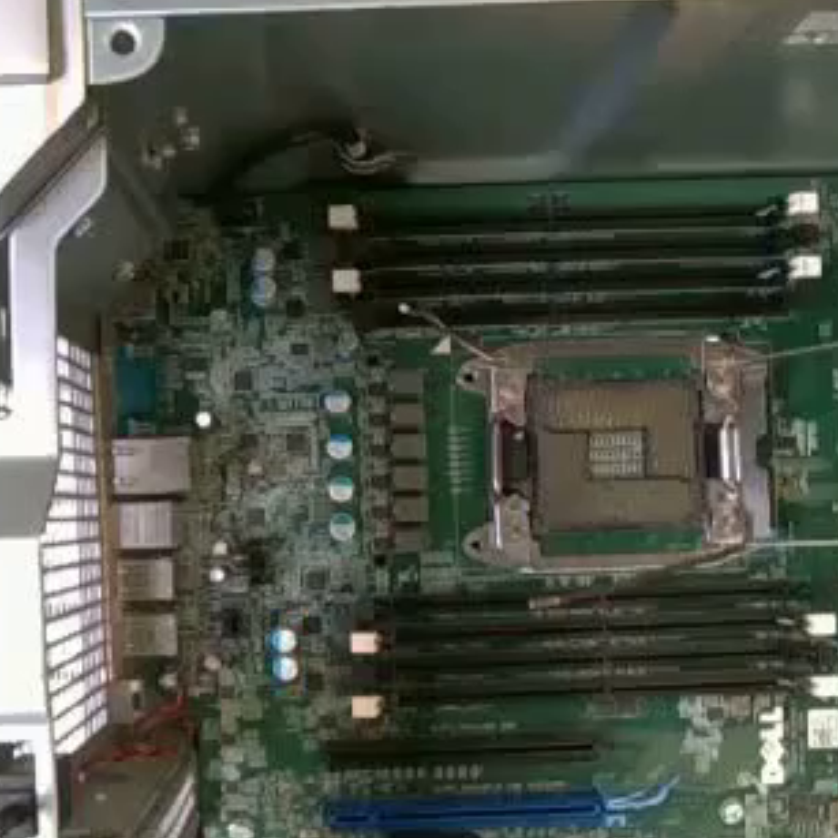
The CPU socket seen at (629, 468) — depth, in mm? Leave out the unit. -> 356
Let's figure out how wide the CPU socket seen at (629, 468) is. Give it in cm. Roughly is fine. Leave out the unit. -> 8
